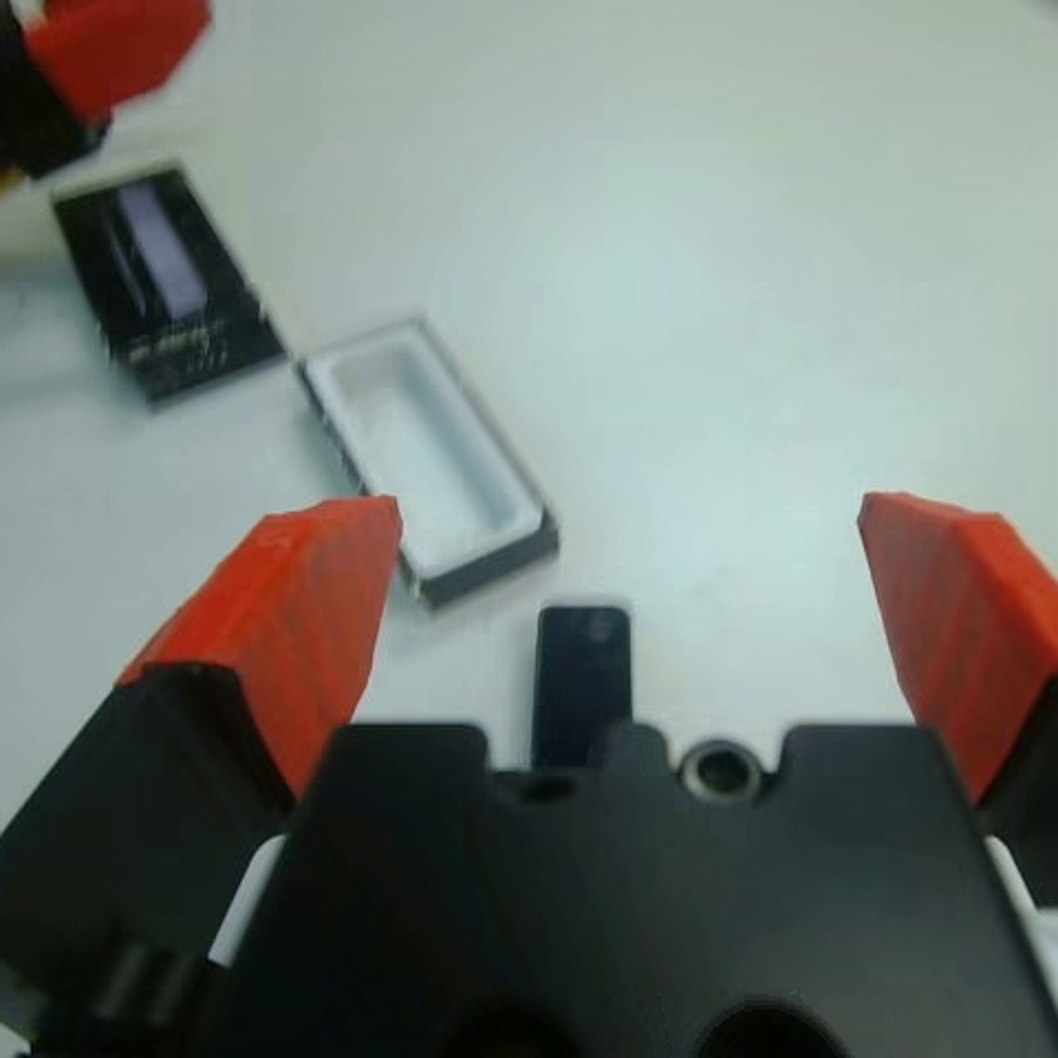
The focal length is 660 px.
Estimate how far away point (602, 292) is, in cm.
28.1
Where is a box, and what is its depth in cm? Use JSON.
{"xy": [422, 461], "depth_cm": 23.2}
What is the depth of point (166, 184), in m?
0.264
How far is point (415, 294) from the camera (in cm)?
27.4
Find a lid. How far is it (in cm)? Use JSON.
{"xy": [159, 278], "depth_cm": 23.7}
